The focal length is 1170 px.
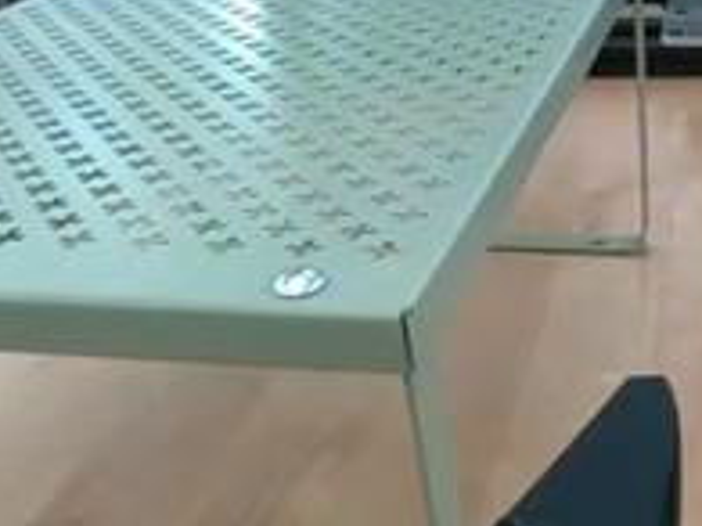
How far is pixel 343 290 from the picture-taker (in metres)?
0.21

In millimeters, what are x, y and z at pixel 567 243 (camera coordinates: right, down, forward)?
(99, -9, 525)

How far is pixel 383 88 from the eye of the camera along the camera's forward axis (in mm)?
312

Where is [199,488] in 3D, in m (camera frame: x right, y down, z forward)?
(-0.047, 0.073, 0.401)

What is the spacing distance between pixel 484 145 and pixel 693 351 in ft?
0.65

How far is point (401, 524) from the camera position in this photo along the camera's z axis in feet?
1.20

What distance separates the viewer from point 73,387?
471 mm

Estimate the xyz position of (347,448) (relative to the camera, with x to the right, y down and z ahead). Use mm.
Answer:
(1, 63, 406)

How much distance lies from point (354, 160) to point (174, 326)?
0.229 feet

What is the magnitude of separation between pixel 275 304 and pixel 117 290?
32mm

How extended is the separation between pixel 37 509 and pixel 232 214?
0.639 feet

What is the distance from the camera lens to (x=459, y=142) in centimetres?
27.1

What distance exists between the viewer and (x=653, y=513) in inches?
2.94

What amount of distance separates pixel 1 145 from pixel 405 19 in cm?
13.4

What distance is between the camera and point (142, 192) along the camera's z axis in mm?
266

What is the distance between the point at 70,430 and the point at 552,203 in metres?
0.24

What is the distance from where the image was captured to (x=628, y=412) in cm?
9.4

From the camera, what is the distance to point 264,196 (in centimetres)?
25.5
